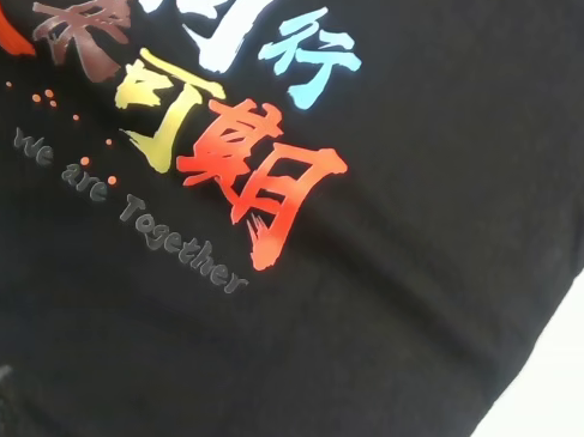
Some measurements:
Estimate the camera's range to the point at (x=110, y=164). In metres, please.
0.336 metres
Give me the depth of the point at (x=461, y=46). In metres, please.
0.323 metres
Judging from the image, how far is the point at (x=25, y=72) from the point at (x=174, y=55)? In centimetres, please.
7.3 centimetres
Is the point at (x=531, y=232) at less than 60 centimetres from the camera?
yes
